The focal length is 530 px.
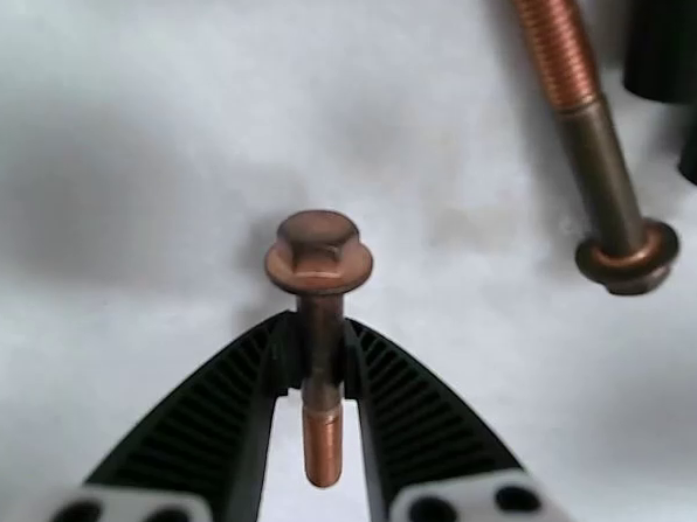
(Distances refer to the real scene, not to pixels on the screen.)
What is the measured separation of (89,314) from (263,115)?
69 millimetres

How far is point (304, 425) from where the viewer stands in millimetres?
136

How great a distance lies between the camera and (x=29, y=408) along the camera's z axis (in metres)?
0.151

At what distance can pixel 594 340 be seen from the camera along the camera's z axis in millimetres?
149

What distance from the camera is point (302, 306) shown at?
0.378 ft

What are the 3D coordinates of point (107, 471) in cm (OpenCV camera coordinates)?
(-3.8, 3.3, 8.3)

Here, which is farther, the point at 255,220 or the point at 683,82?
the point at 255,220

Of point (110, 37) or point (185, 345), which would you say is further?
point (185, 345)

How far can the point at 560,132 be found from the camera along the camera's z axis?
10.5cm

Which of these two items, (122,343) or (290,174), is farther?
(122,343)

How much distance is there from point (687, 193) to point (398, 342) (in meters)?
0.077

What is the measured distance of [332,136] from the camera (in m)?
0.107

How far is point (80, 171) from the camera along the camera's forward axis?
0.108 m

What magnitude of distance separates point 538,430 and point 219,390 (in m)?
0.114

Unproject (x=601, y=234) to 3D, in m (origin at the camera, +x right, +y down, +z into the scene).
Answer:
(0.055, -0.006, 0.115)

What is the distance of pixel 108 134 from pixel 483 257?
0.087m

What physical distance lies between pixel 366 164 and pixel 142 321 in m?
0.070

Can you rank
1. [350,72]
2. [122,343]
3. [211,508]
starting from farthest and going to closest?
[122,343] → [350,72] → [211,508]

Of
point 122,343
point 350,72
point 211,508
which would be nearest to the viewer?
point 211,508

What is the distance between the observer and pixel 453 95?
0.340ft

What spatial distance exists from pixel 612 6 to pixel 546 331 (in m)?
0.082

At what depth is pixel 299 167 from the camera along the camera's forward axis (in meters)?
0.111

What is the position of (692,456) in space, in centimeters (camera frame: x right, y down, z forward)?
(12.1, 6.8, 18.7)
